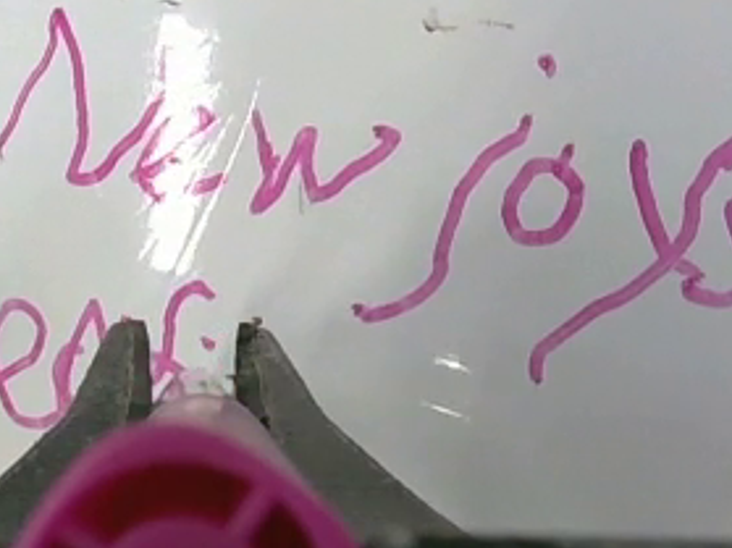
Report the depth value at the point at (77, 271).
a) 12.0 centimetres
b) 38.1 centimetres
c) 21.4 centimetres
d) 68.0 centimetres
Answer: c
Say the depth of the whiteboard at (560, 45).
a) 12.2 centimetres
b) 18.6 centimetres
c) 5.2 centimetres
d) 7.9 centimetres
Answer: b
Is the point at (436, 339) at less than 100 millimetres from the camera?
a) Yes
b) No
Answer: b
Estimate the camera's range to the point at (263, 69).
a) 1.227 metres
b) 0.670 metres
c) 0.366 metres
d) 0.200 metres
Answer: d
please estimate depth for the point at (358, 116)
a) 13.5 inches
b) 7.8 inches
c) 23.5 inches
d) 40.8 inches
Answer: b
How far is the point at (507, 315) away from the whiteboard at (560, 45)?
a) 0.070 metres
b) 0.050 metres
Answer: b
